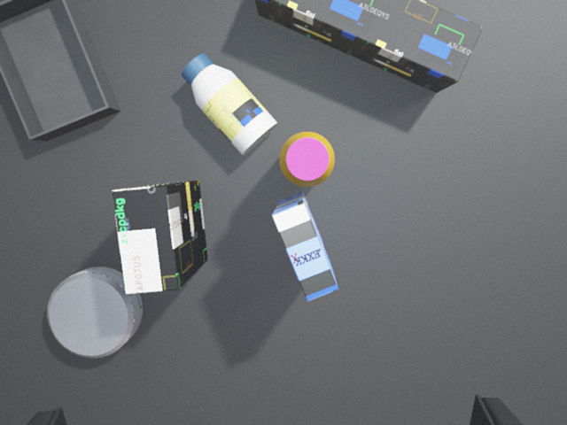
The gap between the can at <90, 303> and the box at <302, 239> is 0.167 meters.
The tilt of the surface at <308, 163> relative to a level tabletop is 0°.
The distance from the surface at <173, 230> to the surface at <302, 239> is 0.102 meters.
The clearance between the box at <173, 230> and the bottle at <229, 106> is 0.050 meters.
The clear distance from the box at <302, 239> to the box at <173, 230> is 0.078 meters.
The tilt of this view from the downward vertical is 6°.
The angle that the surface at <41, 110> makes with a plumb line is 89°.
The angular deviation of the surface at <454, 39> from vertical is 90°.
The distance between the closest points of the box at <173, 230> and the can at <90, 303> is 0.039 meters.
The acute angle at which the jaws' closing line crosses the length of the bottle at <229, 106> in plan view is 49°.
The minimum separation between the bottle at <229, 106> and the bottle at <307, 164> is 0.022 meters.
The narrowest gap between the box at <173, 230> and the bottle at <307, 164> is 0.085 meters.
